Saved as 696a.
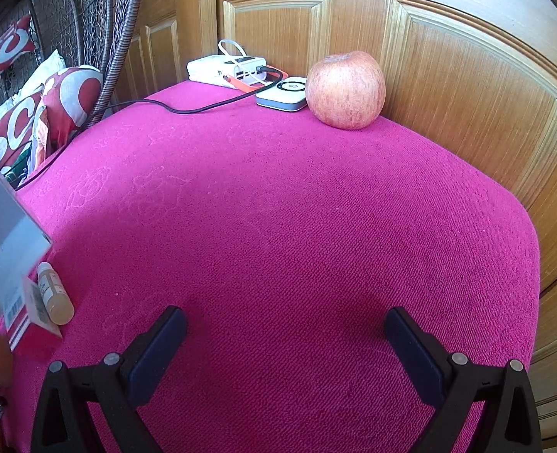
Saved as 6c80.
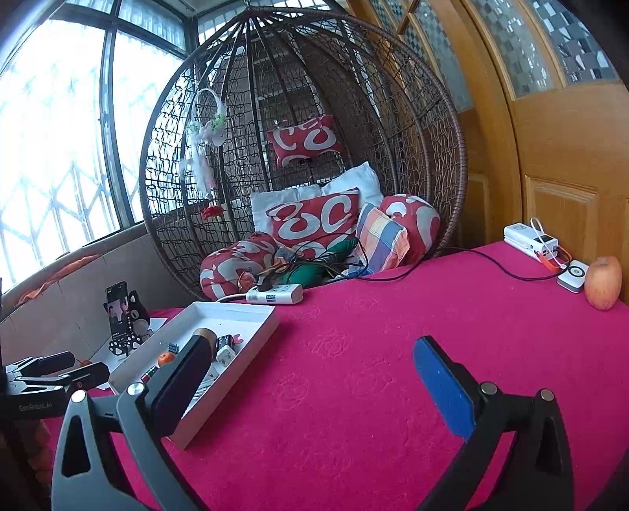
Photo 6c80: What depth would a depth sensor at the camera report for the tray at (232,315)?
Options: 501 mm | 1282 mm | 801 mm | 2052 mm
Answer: 501 mm
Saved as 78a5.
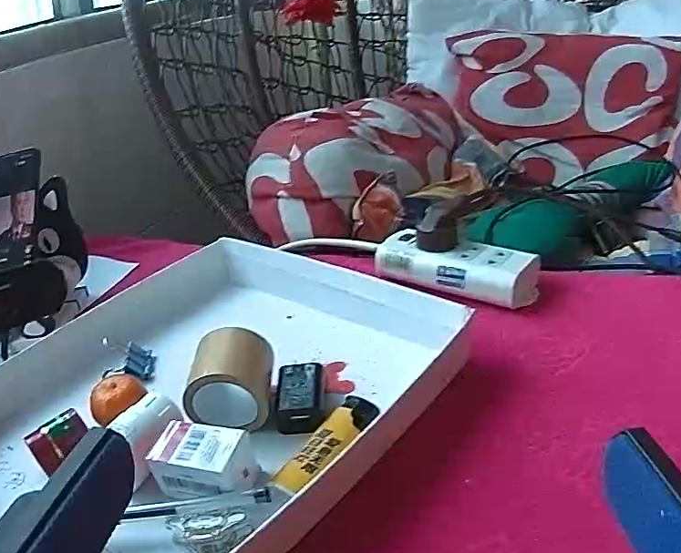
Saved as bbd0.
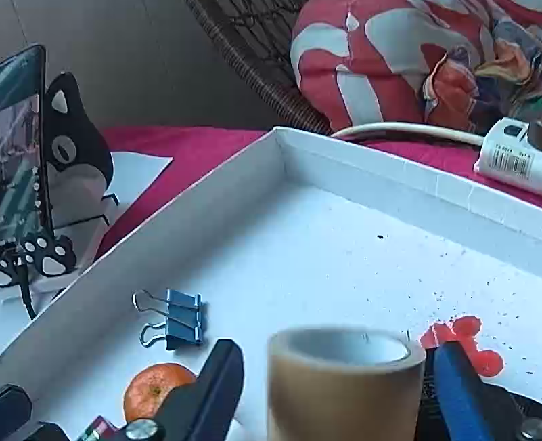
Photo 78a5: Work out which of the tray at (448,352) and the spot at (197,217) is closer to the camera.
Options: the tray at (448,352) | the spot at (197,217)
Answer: the tray at (448,352)
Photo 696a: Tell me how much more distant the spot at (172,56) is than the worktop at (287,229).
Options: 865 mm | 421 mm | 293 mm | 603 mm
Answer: 293 mm
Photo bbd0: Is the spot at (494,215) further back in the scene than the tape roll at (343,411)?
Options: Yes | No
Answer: Yes
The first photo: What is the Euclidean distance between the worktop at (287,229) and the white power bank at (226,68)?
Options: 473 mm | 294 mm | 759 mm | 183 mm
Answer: 294 mm
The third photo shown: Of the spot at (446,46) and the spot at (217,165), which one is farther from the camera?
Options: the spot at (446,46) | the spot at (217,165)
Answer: the spot at (446,46)
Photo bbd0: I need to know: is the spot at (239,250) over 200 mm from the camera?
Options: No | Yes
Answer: Yes
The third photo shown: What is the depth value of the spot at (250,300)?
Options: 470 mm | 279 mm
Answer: 470 mm
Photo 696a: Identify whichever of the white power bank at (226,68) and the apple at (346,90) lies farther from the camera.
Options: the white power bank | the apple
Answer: the white power bank
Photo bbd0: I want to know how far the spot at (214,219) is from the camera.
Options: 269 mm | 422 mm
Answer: 269 mm
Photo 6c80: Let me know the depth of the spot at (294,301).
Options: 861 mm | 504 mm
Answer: 504 mm
